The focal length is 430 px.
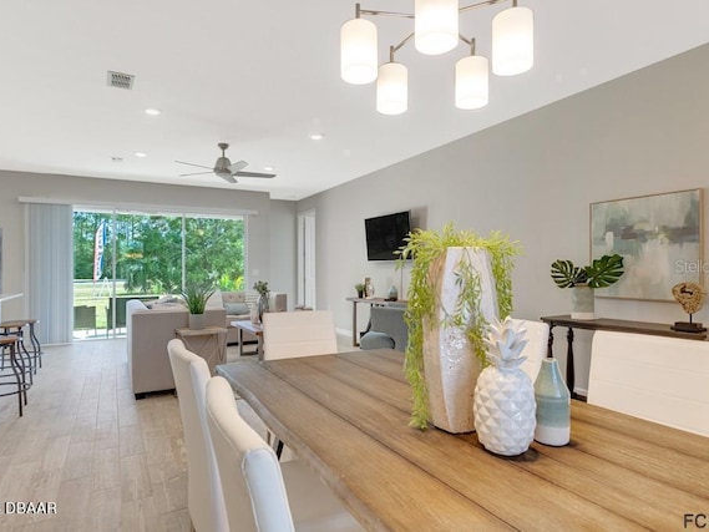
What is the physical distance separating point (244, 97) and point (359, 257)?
12.2 feet

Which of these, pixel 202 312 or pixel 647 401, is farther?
pixel 202 312

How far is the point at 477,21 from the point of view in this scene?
2.59 meters

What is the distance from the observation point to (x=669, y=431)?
45.5 inches

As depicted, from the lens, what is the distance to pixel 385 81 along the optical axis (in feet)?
5.95

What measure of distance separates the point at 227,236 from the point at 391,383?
6986 mm

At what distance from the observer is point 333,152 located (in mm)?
5552

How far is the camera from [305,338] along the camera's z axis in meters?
2.41

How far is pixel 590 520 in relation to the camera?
74cm

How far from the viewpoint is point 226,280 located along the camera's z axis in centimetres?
802

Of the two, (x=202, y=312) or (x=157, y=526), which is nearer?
(x=157, y=526)

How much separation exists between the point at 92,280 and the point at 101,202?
1.28 metres

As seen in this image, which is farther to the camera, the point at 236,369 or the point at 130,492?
the point at 130,492

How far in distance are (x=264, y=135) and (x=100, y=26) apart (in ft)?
7.41

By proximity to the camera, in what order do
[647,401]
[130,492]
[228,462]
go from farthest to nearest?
1. [130,492]
2. [647,401]
3. [228,462]

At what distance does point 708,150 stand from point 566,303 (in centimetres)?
152

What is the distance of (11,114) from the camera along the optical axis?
406cm

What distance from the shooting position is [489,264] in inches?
47.2

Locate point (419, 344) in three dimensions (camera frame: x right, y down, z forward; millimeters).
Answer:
(183, 222, 1220)

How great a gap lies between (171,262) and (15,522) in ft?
19.4

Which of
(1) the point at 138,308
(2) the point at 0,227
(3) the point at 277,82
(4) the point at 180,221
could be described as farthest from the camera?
(4) the point at 180,221

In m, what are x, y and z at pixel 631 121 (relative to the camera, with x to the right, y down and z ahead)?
(2.15, -1.12, 3.37)

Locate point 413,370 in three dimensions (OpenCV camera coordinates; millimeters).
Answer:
(165, 296, 1220)
